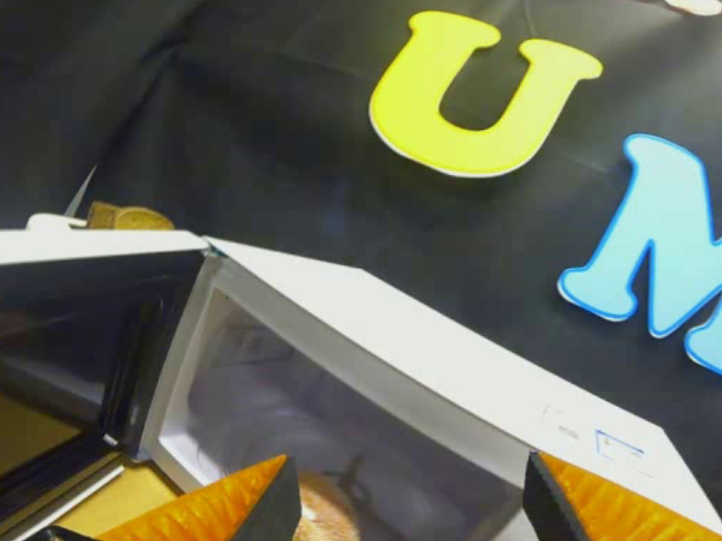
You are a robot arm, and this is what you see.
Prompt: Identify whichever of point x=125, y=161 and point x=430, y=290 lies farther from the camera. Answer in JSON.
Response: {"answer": "point x=125, y=161"}

